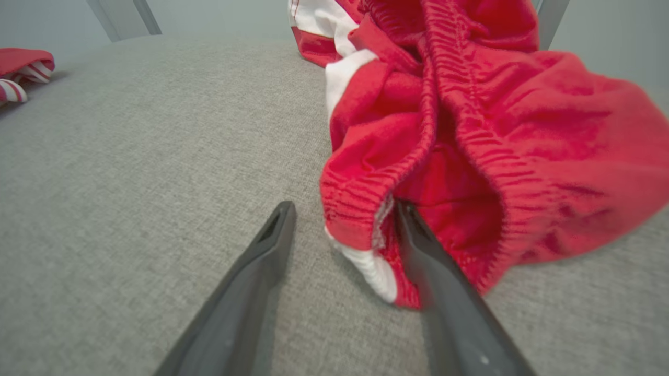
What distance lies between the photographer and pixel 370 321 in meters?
0.08

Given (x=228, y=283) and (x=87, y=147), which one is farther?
(x=87, y=147)

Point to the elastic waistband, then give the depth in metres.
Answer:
[356,204], 0.072 metres

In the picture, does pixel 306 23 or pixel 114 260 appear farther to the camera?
pixel 306 23

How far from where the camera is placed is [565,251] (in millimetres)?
80

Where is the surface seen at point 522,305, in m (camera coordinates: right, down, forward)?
(0.055, 0.035, 0.075)

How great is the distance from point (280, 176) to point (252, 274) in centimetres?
5.6

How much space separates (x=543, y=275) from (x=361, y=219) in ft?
0.20

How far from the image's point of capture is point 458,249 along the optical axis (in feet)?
0.28

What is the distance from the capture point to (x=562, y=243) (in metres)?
0.08

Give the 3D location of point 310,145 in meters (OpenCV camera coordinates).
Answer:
(-0.012, -0.021, 0.132)

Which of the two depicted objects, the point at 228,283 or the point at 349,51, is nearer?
the point at 228,283

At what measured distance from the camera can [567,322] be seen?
0.231 ft

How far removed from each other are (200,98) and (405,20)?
0.470 feet

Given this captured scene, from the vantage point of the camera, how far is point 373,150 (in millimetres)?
92

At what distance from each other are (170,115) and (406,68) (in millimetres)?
152

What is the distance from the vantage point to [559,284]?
0.254ft

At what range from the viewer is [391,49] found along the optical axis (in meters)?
0.12
